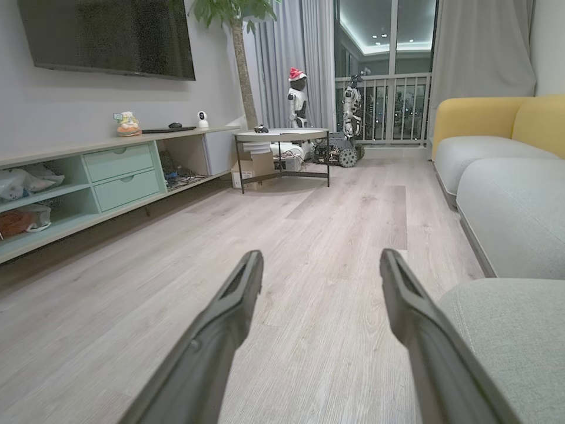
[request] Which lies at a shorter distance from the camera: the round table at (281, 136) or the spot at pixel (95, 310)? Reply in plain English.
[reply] The spot at pixel (95, 310).
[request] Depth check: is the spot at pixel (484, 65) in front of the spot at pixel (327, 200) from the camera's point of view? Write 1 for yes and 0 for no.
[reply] 0
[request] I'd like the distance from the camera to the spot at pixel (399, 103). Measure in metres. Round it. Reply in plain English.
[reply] Maybe 3.6m.
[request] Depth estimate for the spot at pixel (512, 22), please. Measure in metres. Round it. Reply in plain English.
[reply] About 2.7m.
